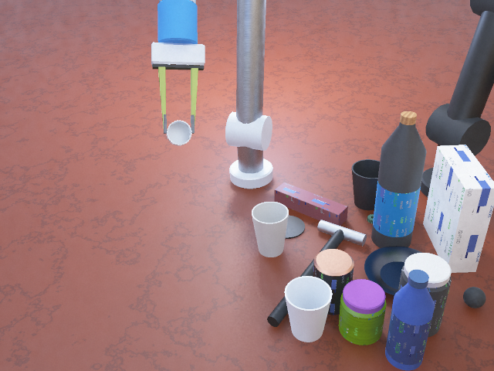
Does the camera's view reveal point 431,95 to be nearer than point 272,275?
No

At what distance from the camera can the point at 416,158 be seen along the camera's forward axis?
976 mm

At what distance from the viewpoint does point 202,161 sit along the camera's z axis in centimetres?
147.3

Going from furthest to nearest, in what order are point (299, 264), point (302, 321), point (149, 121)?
point (149, 121) → point (299, 264) → point (302, 321)

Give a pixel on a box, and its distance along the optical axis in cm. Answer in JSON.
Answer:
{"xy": [458, 207], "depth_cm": 95.9}

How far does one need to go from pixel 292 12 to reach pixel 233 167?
1739 millimetres

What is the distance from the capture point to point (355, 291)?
2.877ft

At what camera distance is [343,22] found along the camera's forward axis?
2.610m

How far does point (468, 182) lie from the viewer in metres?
0.940

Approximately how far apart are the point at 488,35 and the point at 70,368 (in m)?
1.066

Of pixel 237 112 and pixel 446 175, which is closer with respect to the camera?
pixel 446 175

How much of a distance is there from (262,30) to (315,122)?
529mm

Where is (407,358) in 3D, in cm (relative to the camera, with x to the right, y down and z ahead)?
(26.8, 28.8, 83.2)

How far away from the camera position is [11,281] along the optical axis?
1080mm

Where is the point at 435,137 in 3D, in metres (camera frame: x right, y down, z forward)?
(0.455, -0.116, 1.201)

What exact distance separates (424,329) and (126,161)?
0.993m

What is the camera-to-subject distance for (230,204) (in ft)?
4.207

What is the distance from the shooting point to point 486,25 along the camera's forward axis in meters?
1.061

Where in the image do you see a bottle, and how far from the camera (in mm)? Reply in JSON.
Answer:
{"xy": [398, 185], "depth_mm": 1009}
